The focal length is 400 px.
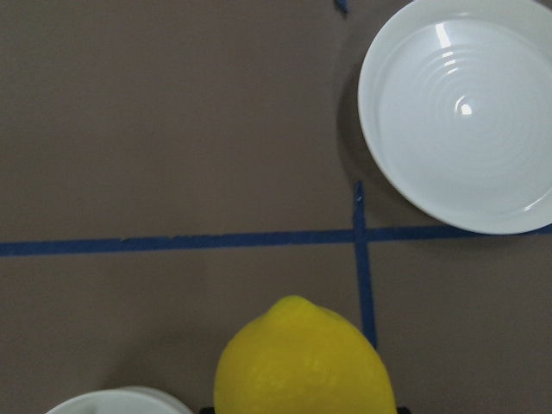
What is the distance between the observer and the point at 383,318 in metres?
0.283

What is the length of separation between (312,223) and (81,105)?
0.619 ft

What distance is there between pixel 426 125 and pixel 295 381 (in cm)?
23.0

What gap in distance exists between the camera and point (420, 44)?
30.7 cm

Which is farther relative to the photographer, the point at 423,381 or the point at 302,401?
the point at 423,381

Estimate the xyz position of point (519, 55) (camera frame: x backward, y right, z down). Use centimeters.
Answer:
(-30.9, 18.8, -11.9)

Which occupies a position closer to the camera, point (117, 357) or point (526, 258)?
point (117, 357)

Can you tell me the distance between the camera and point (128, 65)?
297 millimetres

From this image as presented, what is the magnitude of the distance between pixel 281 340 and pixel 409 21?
0.862 feet

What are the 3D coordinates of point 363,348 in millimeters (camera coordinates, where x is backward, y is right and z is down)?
(-156, 34, 54)

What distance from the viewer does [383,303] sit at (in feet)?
0.934

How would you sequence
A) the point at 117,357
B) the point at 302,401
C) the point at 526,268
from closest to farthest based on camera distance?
1. the point at 302,401
2. the point at 117,357
3. the point at 526,268

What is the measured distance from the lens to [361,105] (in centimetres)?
28.7

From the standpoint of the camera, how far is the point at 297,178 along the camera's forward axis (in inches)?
11.51

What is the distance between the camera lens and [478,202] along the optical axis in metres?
0.289

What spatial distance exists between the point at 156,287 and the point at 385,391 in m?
0.180

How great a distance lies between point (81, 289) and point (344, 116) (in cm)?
22.5

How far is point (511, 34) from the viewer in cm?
31.0

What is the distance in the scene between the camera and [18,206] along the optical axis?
0.281 metres

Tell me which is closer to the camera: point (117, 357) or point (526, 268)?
point (117, 357)

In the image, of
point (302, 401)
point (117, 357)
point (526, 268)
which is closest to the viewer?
point (302, 401)

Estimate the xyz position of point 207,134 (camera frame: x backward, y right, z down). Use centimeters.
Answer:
(-29.4, -5.0, -5.5)

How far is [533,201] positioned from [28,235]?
36.0 centimetres
